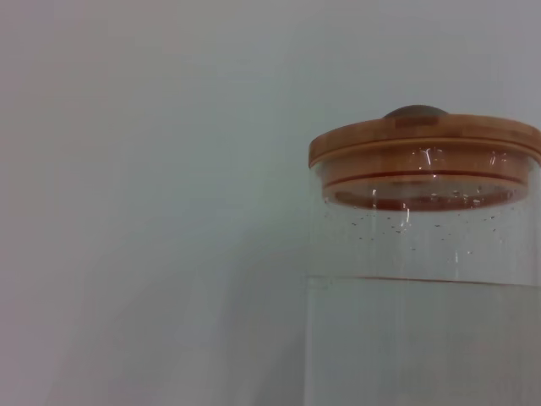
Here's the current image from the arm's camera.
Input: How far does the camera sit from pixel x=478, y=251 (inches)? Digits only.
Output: 12.4
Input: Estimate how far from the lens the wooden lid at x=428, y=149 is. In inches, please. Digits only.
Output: 11.3
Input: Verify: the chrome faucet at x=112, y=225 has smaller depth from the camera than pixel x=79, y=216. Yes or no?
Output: not found
